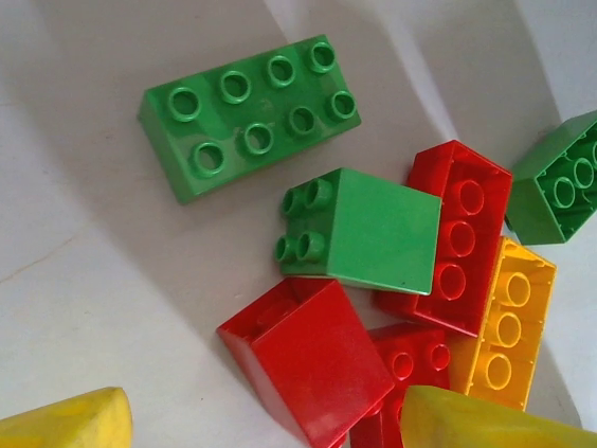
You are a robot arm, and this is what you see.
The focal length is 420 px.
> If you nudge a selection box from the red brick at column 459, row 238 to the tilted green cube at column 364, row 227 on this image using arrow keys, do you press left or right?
left
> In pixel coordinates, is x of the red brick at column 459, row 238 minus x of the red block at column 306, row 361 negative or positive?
positive
